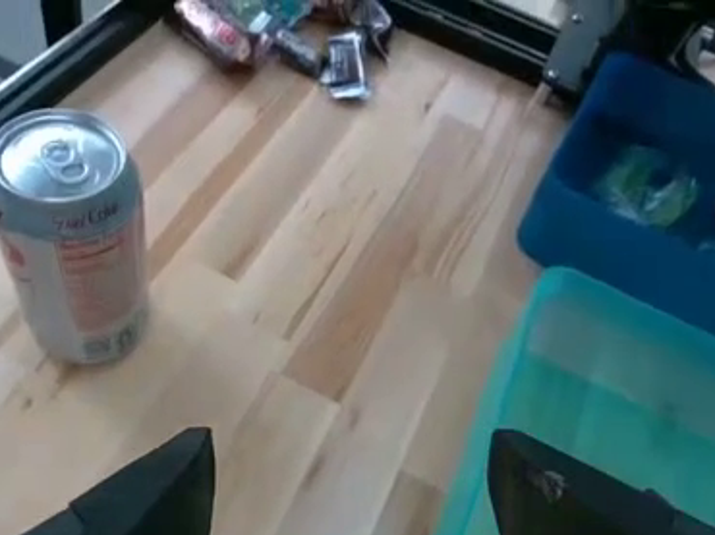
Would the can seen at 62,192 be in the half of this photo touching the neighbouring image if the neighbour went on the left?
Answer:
yes
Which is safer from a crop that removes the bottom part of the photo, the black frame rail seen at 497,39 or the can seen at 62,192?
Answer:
the black frame rail
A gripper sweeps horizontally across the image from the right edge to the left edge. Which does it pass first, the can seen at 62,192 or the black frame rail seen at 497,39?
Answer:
the black frame rail
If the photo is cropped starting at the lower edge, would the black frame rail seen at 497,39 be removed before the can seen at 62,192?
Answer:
no
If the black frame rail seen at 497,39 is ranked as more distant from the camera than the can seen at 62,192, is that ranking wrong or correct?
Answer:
correct
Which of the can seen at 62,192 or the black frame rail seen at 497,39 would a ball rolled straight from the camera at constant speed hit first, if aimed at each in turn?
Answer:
the can
